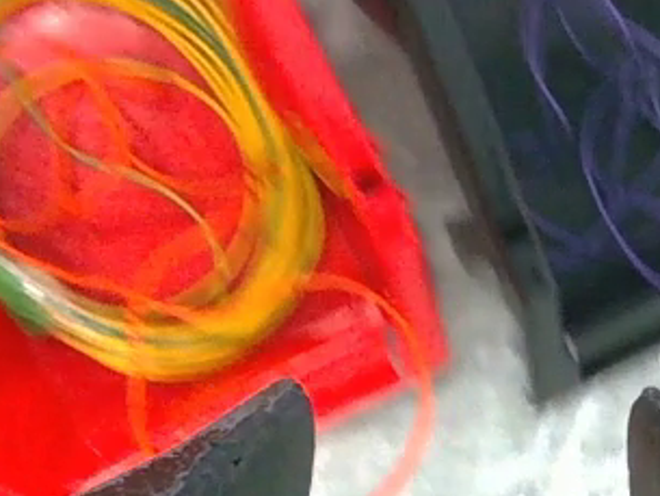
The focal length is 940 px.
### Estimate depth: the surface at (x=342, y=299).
0.296 m.

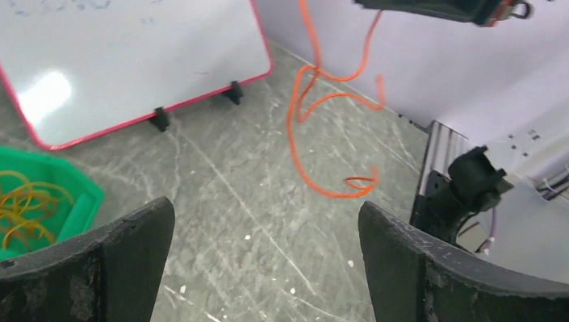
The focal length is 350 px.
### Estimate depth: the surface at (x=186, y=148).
0.551 m.

